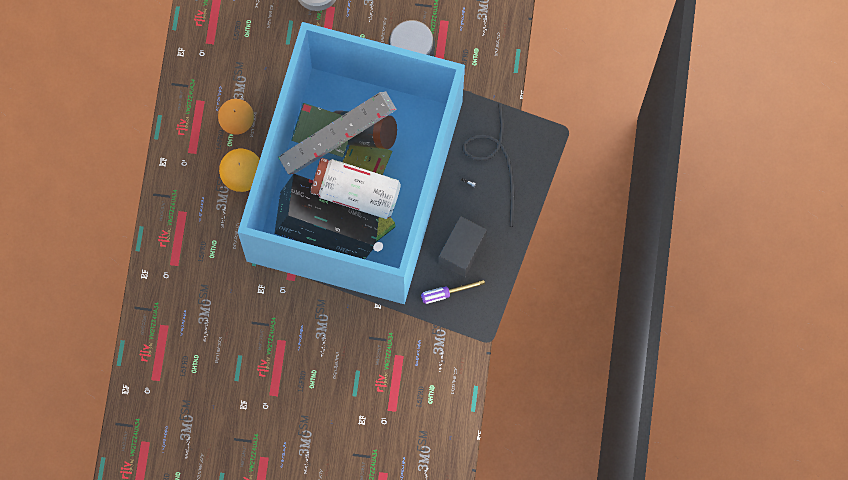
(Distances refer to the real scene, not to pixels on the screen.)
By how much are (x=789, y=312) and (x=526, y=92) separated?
29.37 inches

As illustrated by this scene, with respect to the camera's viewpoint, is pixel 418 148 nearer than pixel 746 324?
Yes

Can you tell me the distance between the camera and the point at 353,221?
4043 mm

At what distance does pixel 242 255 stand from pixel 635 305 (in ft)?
2.463

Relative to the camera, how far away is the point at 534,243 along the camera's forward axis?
490.4 cm

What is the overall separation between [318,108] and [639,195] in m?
0.818

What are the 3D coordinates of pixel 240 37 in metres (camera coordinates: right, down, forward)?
(-0.344, -0.380, 4.256)

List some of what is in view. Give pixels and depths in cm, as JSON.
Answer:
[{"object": "jar", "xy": [355, 188], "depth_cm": 398.7}]

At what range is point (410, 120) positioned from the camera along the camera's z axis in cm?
421.5

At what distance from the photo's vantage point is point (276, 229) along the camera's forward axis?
4022mm

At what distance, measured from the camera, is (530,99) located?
4983mm

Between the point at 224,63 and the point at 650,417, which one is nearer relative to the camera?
the point at 650,417

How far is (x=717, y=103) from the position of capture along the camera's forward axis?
498.2 centimetres

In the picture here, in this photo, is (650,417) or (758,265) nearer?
(650,417)

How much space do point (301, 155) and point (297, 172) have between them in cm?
19.0

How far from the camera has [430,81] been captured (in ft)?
13.513

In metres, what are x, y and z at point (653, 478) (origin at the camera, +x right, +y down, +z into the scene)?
(0.484, 0.503, 4.782)

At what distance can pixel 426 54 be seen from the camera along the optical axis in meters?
4.113
